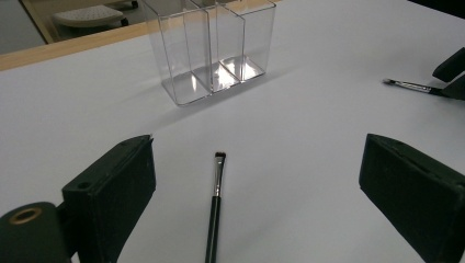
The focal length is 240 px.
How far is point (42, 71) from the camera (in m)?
0.313
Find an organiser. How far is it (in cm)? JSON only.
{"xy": [211, 35], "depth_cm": 23.0}
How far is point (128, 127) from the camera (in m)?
0.248
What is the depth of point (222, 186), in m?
0.204
